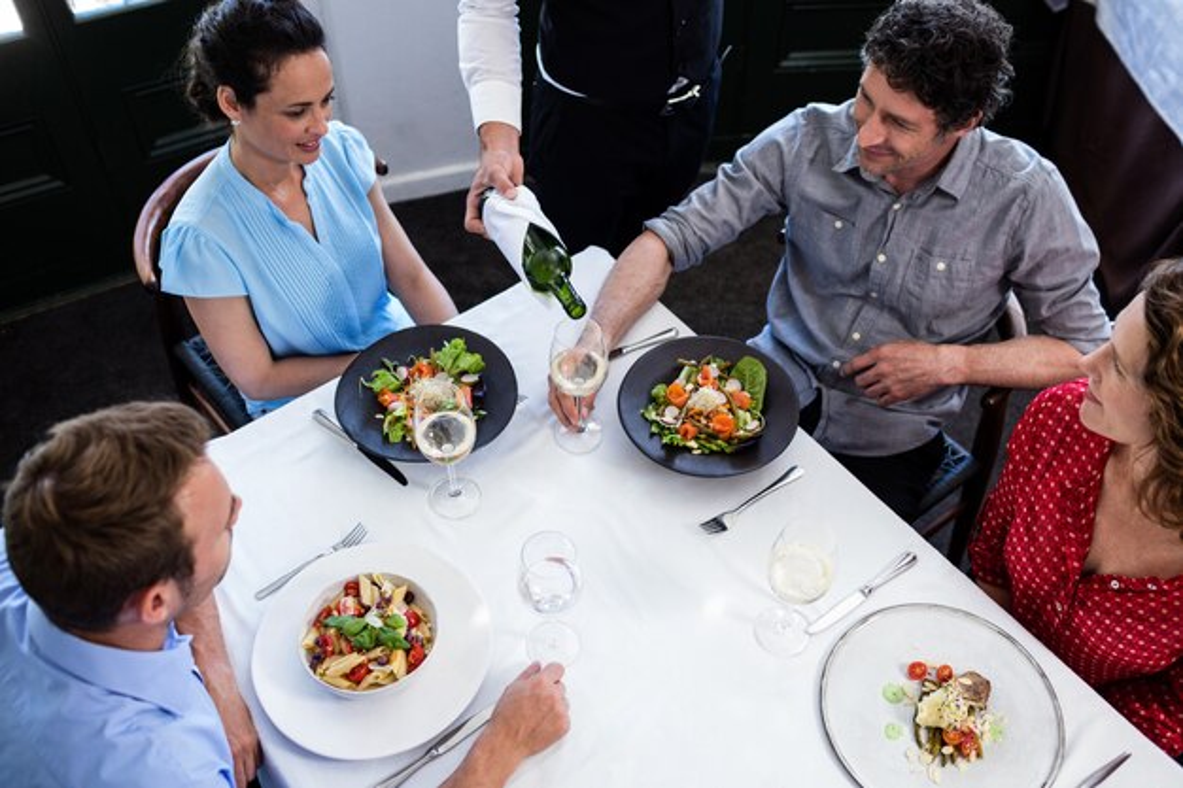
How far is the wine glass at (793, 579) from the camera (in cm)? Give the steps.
Opposite edges: (812, 519), (781, 657)
Real size across the view ≈ 21.2 cm
Size in pixels = √((812 − 781)² + (657 − 519)²) = 141 px
Focal length ≈ 980 px
Distance = focal length × real size / size in pixels = 980 × 21.2 / 141 = 147.3 cm
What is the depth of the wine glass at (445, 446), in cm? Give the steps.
Opposite edges: (438, 374), (454, 519)
Real size across the view ≈ 24.0 cm
Size in pixels = √((454 − 438)² + (519 − 374)²) = 146 px
Distance = focal length × real size / size in pixels = 980 × 24.0 / 146 = 161.1 cm
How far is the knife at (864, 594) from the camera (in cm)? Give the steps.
Opposite edges: (808, 635), (916, 553)
Real size across the view ≈ 20.6 cm
Size in pixels = √((916 − 808)² + (635 − 553)²) = 136 px
Distance = focal length × real size / size in pixels = 980 × 20.6 / 136 = 148.4 cm
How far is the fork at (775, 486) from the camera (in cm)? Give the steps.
Opposite edges: (704, 531), (804, 469)
Real size across the view ≈ 19.2 cm
Size in pixels = √((804 − 704)² + (531 − 469)²) = 118 px
Distance = focal length × real size / size in pixels = 980 × 19.2 / 118 = 159.5 cm
